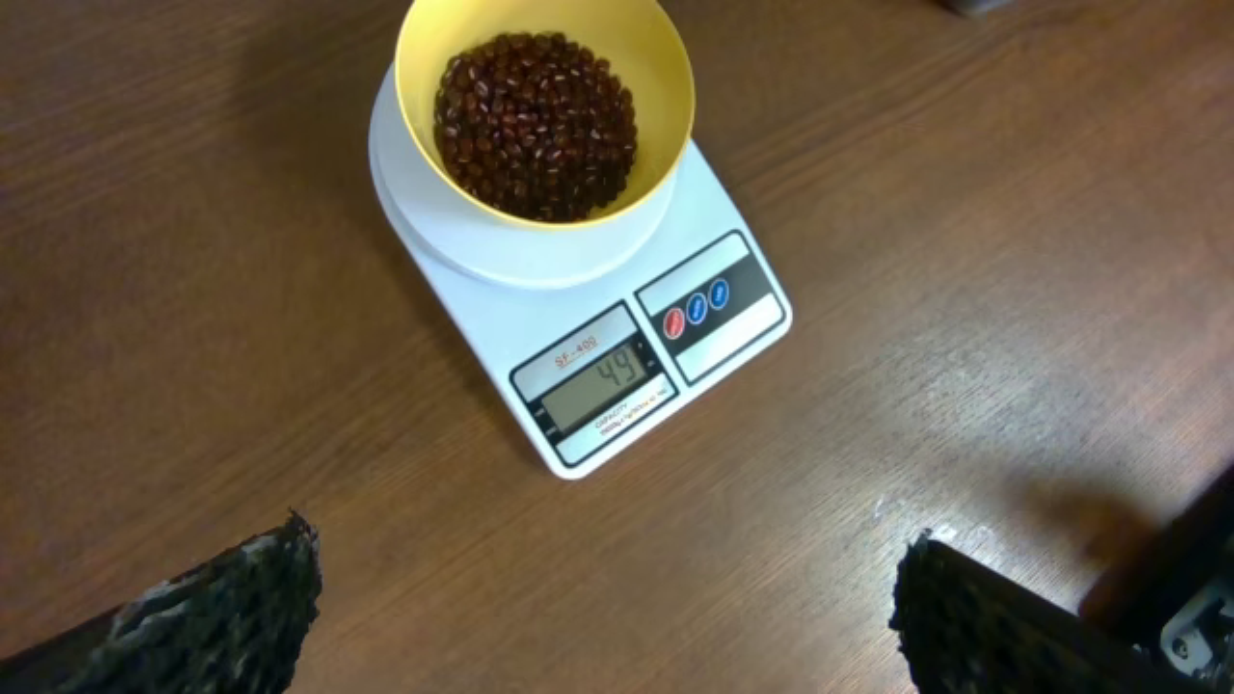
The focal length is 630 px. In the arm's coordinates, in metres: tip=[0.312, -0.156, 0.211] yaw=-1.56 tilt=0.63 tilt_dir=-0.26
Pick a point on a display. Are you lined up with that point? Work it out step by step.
Display: pixel (614, 374)
Spot straight below the gripper: (530, 481)
Offset right in the image ≈ 0.039 m
Offset up in the image ≈ 0.053 m
Image right, in the arm's axes = (cos(yaw), sin(yaw)) = (cos(-1.56), sin(-1.56)) = (0.011, -1.000)
Image up, in the arm's axes = (-sin(yaw), cos(yaw)) = (1.000, 0.011)
Move = offset right * image right + offset up * image up = 0.039 * (0.011, -1.000) + 0.053 * (1.000, 0.011) = (0.053, -0.038) m
Target = tip + move = (0.312, -0.156) + (0.053, -0.038) = (0.365, -0.194) m
Distance to move = sqrt(0.053^2 + (-0.038)^2) = 0.065 m
Lined up (within 0.02 m)? 0.065 >= 0.02, so no
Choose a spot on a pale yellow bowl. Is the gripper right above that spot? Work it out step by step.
Pale yellow bowl: pixel (444, 29)
Spot straight below the gripper: (530, 481)
Offset right in the image ≈ -0.045 m
Offset up in the image ≈ 0.187 m
Image right, in the arm's axes = (cos(yaw), sin(yaw)) = (cos(-1.56), sin(-1.56)) = (0.011, -1.000)
Image up, in the arm's axes = (-sin(yaw), cos(yaw)) = (1.000, 0.011)
Move = offset right * image right + offset up * image up = -0.045 * (0.011, -1.000) + 0.187 * (1.000, 0.011) = (0.187, 0.047) m
Target = tip + move = (0.312, -0.156) + (0.187, 0.047) = (0.499, -0.109) m
Distance to move = sqrt(0.187^2 + 0.047^2) = 0.193 m
Lined up (within 0.02 m)? 0.193 >= 0.02, so no
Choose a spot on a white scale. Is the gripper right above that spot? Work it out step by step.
White scale: pixel (614, 311)
Spot straight below the gripper: (530, 481)
Offset right in the image ≈ 0.037 m
Offset up in the image ≈ 0.084 m
Image right, in the arm's axes = (cos(yaw), sin(yaw)) = (cos(-1.56), sin(-1.56)) = (0.011, -1.000)
Image up, in the arm's axes = (-sin(yaw), cos(yaw)) = (1.000, 0.011)
Move = offset right * image right + offset up * image up = 0.037 * (0.011, -1.000) + 0.084 * (1.000, 0.011) = (0.084, -0.036) m
Target = tip + move = (0.312, -0.156) + (0.084, -0.036) = (0.396, -0.192) m
Distance to move = sqrt(0.084^2 + (-0.036)^2) = 0.091 m
Lined up (within 0.02 m)? 0.091 >= 0.02, so no
